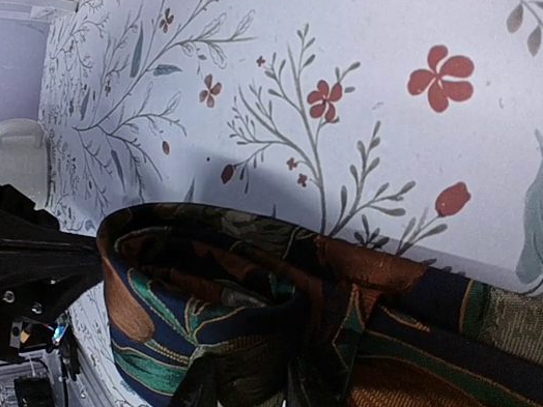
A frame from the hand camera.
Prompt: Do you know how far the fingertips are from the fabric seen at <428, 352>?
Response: about 50 mm

